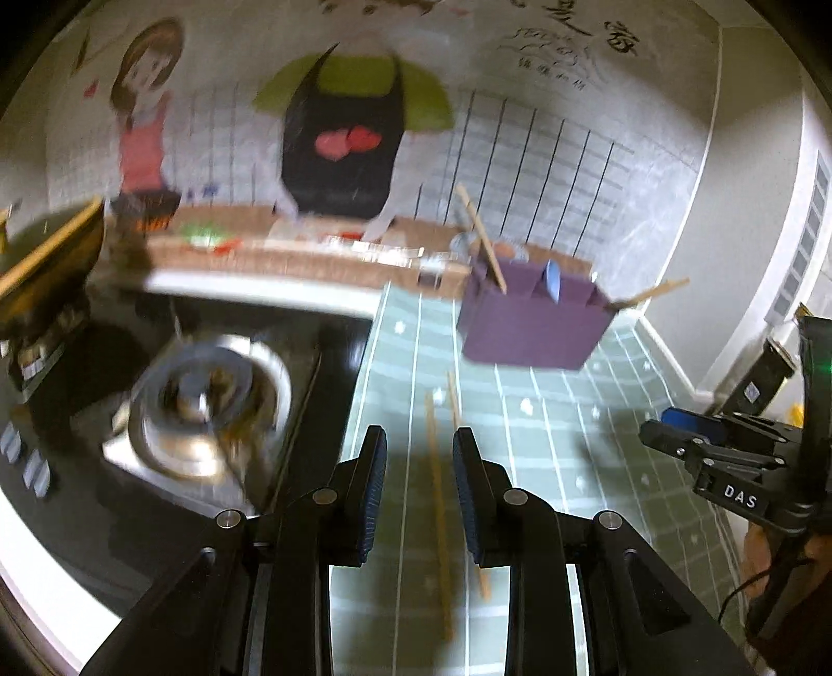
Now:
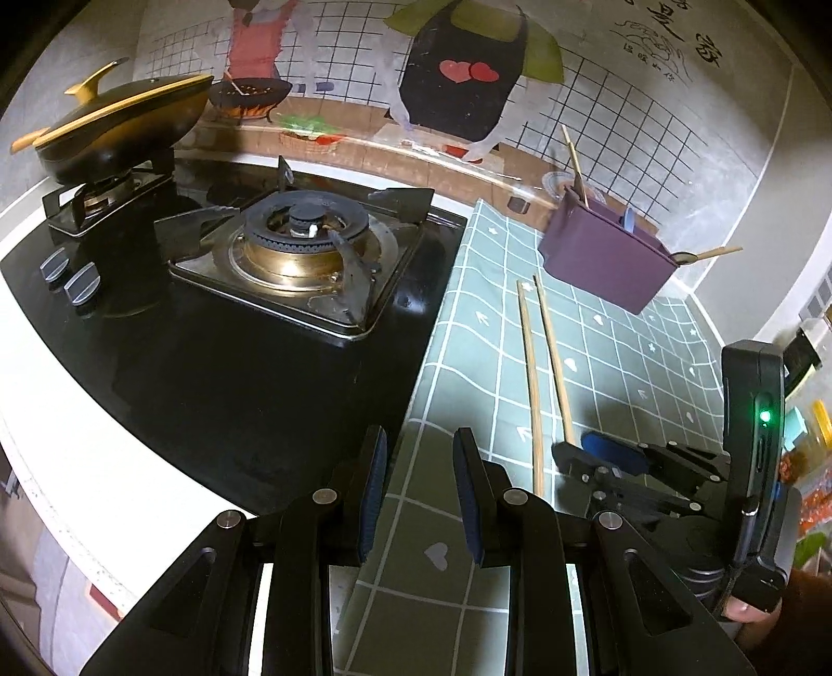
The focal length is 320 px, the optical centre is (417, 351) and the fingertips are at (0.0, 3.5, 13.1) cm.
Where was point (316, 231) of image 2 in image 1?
[206, 401]
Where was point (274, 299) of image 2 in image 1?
[187, 484]
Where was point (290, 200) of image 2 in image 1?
[182, 363]
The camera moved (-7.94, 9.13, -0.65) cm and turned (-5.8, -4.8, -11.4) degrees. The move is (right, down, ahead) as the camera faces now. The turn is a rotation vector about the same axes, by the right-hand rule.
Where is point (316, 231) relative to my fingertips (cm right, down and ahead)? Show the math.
In image 1: (206, 401)
Lens distortion: too large to triangulate
Depth ≈ 25.5 cm
Right of the camera ≈ -8.8 cm
Down from the camera ≈ -10.5 cm
Offset = (right, down, depth) - fingertips = (-8.8, -10.5, 25.5) - (0.0, 3.5, 13.1) = (-8.8, -14.0, 12.4) cm
Between the fingers? no
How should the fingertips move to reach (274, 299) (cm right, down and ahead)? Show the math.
In image 1: (187, 484)
Lens distortion: too large to triangulate
Depth ≈ 22.3 cm
Right of the camera ≈ -10.8 cm
Down from the camera ≈ -4.0 cm
Offset = (right, down, depth) - fingertips = (-10.8, -4.0, 22.3) - (0.0, 3.5, 13.1) = (-10.8, -7.5, 9.2) cm
Between the fingers? no
